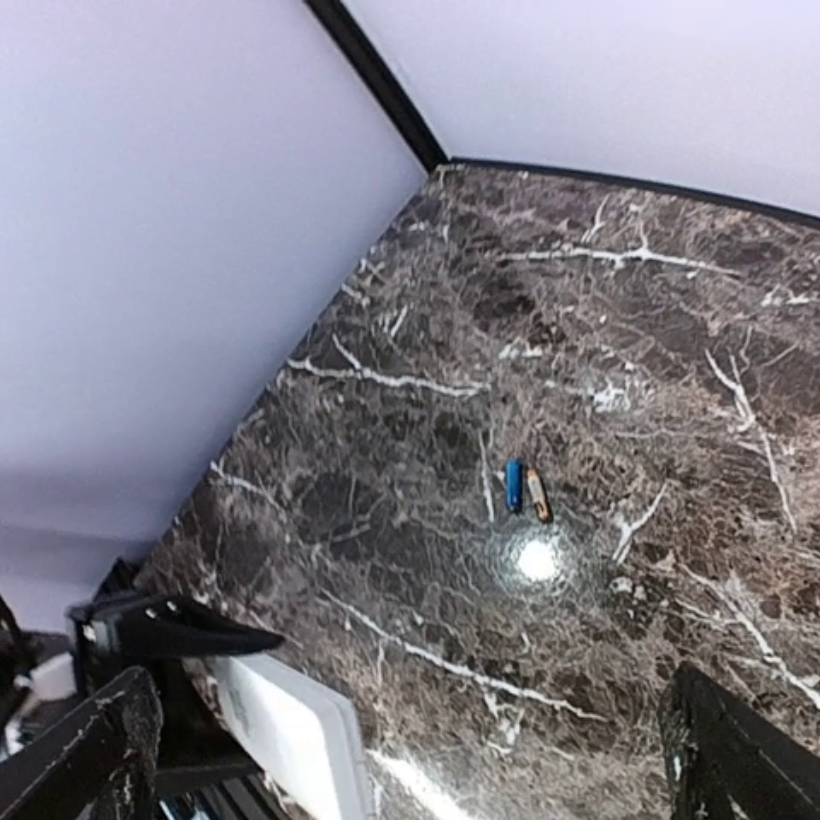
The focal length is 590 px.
the blue battery at (513, 465) forward separation from the gripper tips along the gripper's axis = 35 centimeters
the blue battery at (513, 465) left or right of hand = Right
